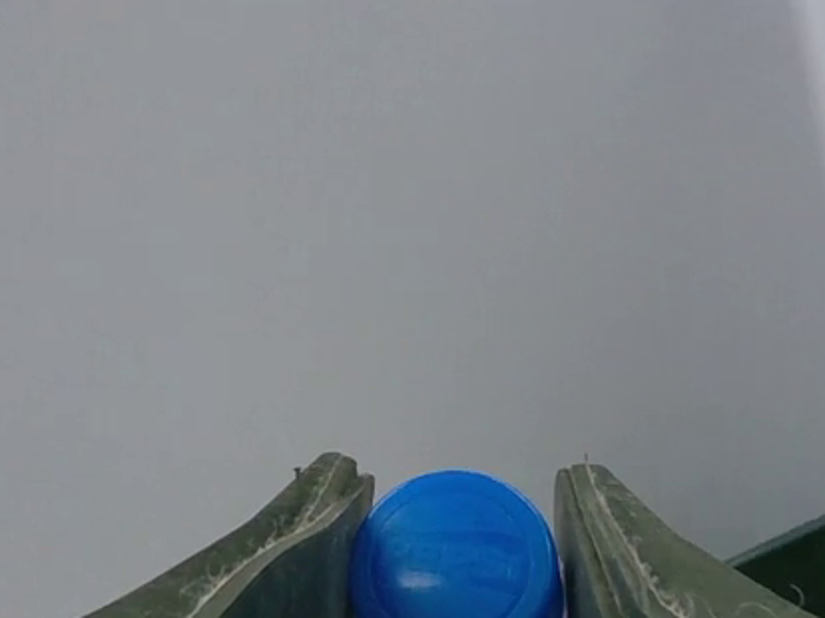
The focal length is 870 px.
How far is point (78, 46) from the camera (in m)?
0.517
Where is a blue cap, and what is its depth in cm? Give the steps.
Pixel: (451, 561)
Edge pixels: (355, 610), (558, 567)
Span in the image = √((558 − 355)² + (610 − 567)²) = 208 px
True span ≈ 2.8 cm
Distance from the camera = focal length × true span / span in the image = 870 × 2.8 / 208 = 11.7 cm
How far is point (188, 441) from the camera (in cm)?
58.9
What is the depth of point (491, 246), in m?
0.606
